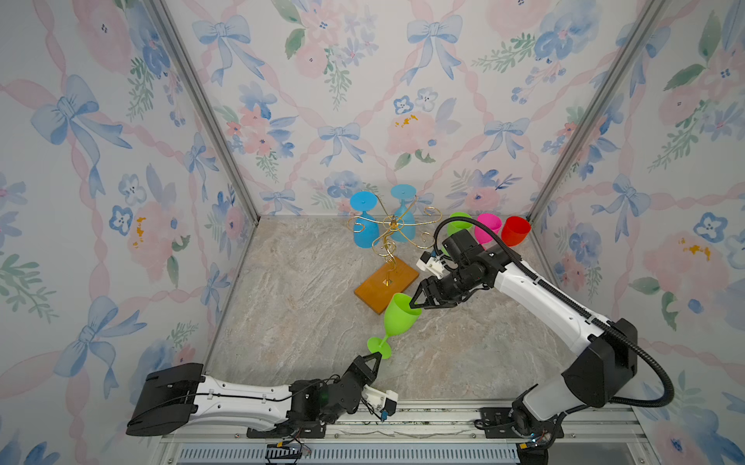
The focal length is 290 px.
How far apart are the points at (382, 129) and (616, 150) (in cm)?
69.6
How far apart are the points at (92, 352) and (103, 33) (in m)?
0.619
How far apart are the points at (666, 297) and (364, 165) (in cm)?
92.9
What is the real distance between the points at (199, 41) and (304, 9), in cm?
29.7
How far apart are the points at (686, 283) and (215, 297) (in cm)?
128.9
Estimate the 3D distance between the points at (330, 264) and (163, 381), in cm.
63.3
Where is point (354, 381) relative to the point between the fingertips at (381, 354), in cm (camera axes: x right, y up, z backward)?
-6.4, -2.7, 9.5
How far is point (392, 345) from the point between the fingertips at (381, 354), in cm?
12.5
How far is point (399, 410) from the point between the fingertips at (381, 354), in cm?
16.6
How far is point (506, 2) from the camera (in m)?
0.720
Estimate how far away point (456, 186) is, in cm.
115.5
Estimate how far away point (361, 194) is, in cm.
80.8
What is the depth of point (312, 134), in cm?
98.4
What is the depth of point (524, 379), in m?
0.834
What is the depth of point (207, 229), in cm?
92.8
